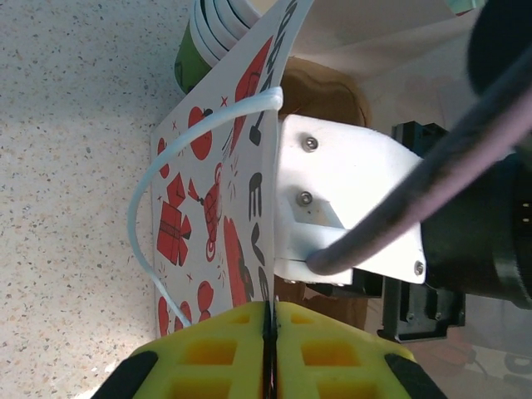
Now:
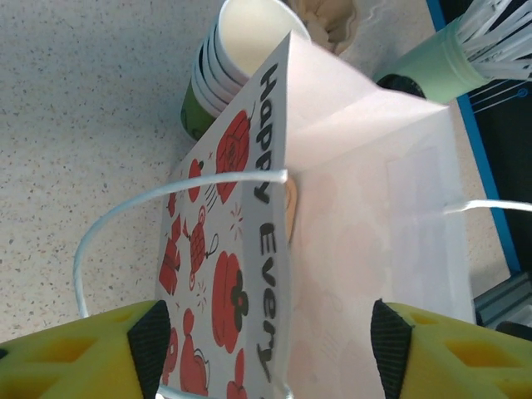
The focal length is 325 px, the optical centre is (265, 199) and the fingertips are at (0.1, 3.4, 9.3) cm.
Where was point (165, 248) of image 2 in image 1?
[161, 214]
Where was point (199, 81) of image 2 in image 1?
[199, 23]
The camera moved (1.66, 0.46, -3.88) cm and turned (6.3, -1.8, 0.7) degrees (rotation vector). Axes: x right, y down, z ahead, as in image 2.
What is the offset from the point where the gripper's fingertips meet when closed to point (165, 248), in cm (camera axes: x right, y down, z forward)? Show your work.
Same point in image 1: (161, 214)
Lens distortion: small
Corrected for the turn = (161, 214) rotated by (-6.3, 1.8, -0.7) degrees = (171, 251)
Shift in x = 171 - 165 = 6 px, too small to triangulate
Estimated depth: about 33.1 cm
Right of the camera: about -10.3 cm
Down from the camera: about 5.1 cm
From the fingertips = (right, down, depth) - fingertips = (-10.3, 5.1, 33.1) - (0.1, 3.4, 9.3) = (-10.4, 1.7, 23.8) cm
Between the fingers? no
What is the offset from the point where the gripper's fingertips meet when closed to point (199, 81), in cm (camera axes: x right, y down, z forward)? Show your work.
Same point in image 1: (199, 23)
Lens distortion: small
Corrected for the turn = (199, 23) rotated by (-6.3, 1.8, -0.7) degrees = (211, 68)
Shift in y = 68 - 81 = -13 px
Pixels from centre = 68 - 199 = -131 px
Depth = (focal length * move down - pixels from centre * move ahead) / shift = (325 * 0.46 - (-131) * (-3.88)) / (-13) = (149.5 - 508.28) / (-13) = -358.78 / (-13) = 27.6 cm
Right of the camera: about -5.7 cm
Down from the camera: about -10.1 cm
From the fingertips = (right, down, depth) - fingertips = (-5.7, -10.1, 27.6) - (0.1, 3.4, 9.3) = (-5.8, -13.5, 18.3) cm
Between the fingers? no
